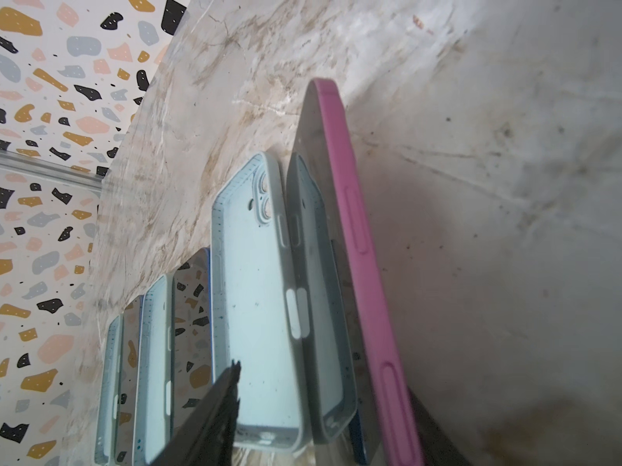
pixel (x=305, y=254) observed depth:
12.8 centimeters
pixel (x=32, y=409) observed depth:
54.5 centimeters
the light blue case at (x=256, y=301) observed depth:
15.5 centimeters
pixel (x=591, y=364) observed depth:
6.5 centimeters
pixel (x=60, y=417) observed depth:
56.9 centimeters
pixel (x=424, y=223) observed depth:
9.8 centimeters
